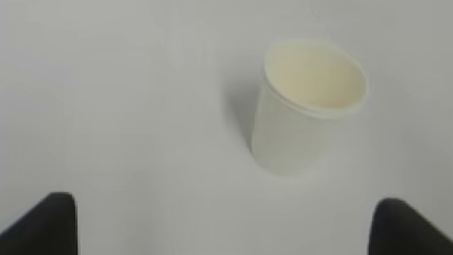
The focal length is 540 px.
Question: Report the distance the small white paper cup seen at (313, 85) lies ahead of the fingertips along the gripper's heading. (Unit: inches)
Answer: 11.0in.

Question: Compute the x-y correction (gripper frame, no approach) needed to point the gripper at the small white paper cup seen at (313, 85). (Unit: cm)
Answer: Right by 6.7cm, then down by 7.7cm.

